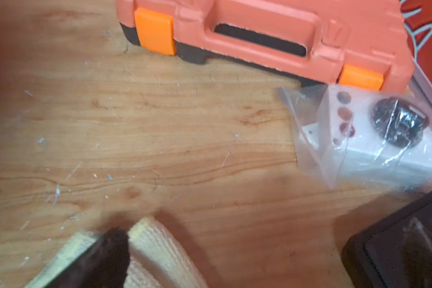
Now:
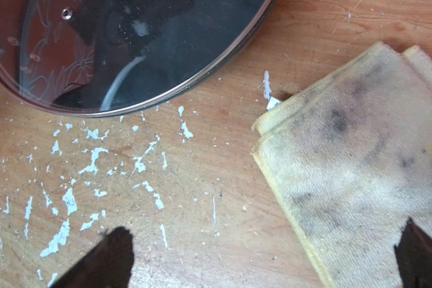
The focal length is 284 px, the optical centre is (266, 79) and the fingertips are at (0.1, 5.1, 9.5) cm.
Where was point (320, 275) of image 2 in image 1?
out of view
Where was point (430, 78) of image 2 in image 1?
[167, 265]
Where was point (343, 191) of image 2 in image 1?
out of view
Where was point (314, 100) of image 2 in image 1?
out of view
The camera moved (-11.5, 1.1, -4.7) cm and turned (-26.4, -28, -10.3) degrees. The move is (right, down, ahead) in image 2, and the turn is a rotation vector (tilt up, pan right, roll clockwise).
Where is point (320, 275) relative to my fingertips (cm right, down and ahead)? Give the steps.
Same point in image 1: out of view, so can't triangulate
Depth ≈ 21.7 cm
Right of the camera ≈ 4.1 cm
Down from the camera ≈ 14.0 cm
From the fingertips = (right, down, depth) - fingertips = (4.1, 14.0, 21.7) - (0.1, 5.1, 9.5) = (4.0, 8.9, 12.2) cm
Between the fingers? no
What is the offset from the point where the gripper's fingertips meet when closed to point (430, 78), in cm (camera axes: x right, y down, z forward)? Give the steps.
Same point in image 1: (167, 265)
Lens distortion: small
Without the rotation = (167, 265) rotated by (26.4, 28, 10.3) degrees = (300, 102)
Shift in x = 300 - 430 = -130 px
Pixels from centre = 300 - 266 = 34 px
Depth = (focal length · move right - pixels from centre · move ahead) / shift = (284 · (-11.5) - 34 · (-4.7)) / (-130) = (-3266 - (-159.8)) / (-130) = -3106.2 / (-130) = 23.9 cm
Right of the camera = (x - centre x) · depth / focal length = (430 - 266) · 23.9 / 284 = 13.8 cm
Down from the camera = (y - centre y) · depth / focal length = (78 - 79) · 23.9 / 284 = -0.1 cm
From the fingertips = (right, down, depth) - fingertips = (13.8, -0.1, 23.9) - (0.1, 5.1, 9.5) = (13.7, -5.2, 14.4) cm
Between the fingers? no
